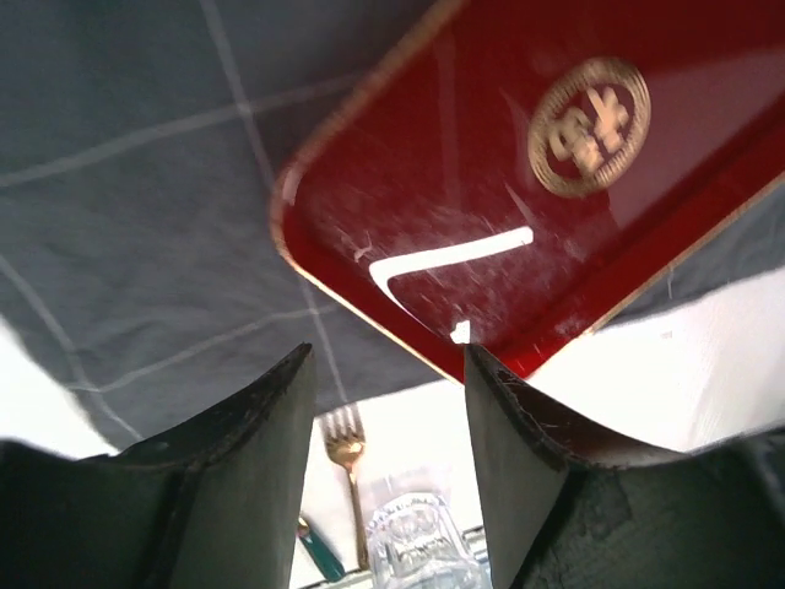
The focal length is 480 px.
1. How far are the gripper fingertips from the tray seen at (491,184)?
about 94 millimeters
